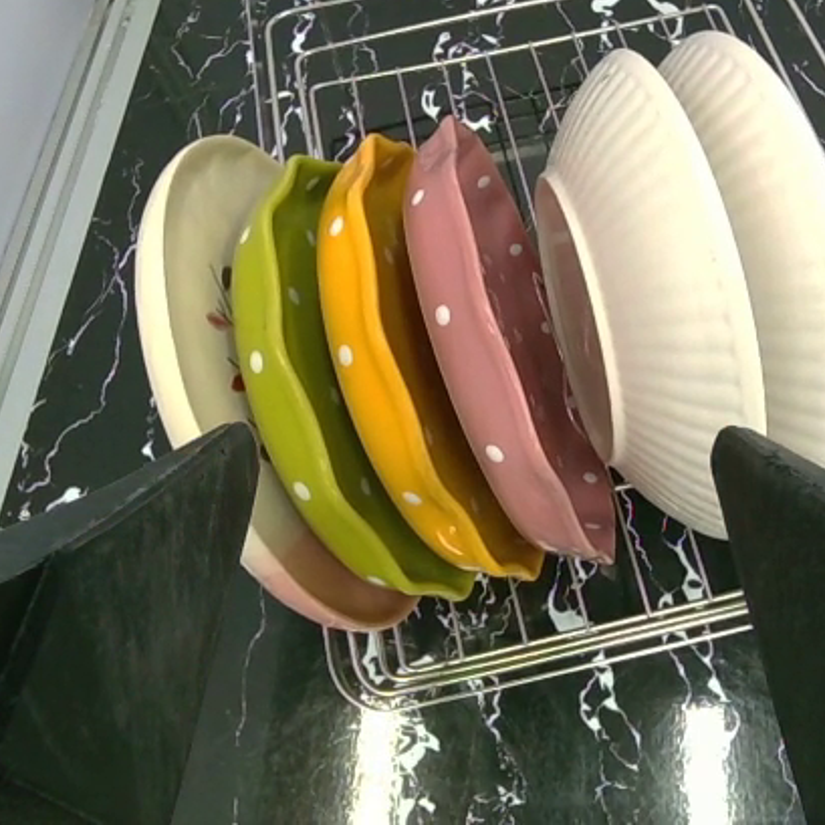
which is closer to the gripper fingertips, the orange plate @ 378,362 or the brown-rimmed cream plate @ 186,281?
The orange plate.

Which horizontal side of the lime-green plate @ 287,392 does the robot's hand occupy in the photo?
Right.

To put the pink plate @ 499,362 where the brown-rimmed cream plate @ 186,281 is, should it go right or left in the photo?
Left.

